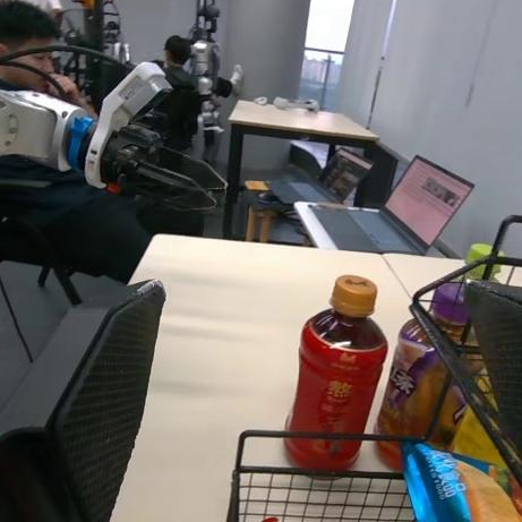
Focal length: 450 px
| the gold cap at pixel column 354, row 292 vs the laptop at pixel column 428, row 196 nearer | gold cap |
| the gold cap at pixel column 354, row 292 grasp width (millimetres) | 29 |
